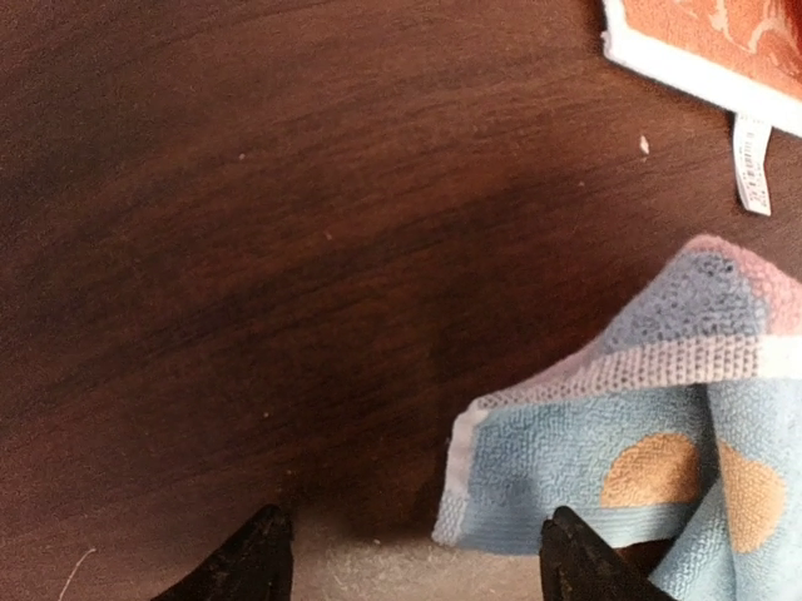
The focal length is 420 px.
Q: If the image were flipped top to bottom before planning, on which side, left or right, would the towel @ (664, 431) appear?
A: right
Q: Nudging the towel @ (664, 431) so it sits further from the image's vertical centre line means moving it which way, right or left?
A: right
Q: If the camera panned right, would the cloth @ (731, 53)'s distance from the centre of the view grow?
A: no
